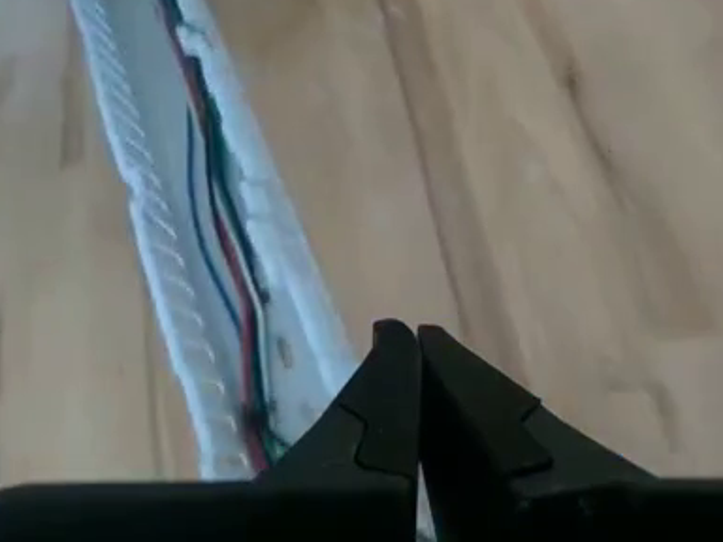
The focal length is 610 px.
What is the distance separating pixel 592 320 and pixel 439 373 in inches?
5.87

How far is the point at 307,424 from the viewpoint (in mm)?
231

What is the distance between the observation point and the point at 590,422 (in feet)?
0.675

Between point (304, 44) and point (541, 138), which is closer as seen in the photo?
point (541, 138)

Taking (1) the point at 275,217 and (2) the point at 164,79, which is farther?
(2) the point at 164,79

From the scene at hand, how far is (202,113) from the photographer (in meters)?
0.291

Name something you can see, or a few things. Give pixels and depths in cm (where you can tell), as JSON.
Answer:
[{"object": "cables", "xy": [217, 234]}, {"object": "duct", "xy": [151, 270], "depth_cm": 27.0}]

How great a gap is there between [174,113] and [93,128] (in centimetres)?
4.7

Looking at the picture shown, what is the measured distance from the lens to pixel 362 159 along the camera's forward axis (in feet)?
0.854

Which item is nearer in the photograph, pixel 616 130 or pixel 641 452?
pixel 641 452

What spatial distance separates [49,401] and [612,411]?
8.96 inches

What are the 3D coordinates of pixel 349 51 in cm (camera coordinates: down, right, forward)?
(-10.2, -0.6, 28.0)

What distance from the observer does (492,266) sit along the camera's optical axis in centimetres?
23.1

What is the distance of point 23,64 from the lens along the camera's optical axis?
0.336 m

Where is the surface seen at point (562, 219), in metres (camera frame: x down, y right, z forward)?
(-0.020, 0.076, 0.230)

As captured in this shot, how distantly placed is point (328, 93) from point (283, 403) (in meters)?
0.138

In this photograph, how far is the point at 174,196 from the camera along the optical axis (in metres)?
0.280

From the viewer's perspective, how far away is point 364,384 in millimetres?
80
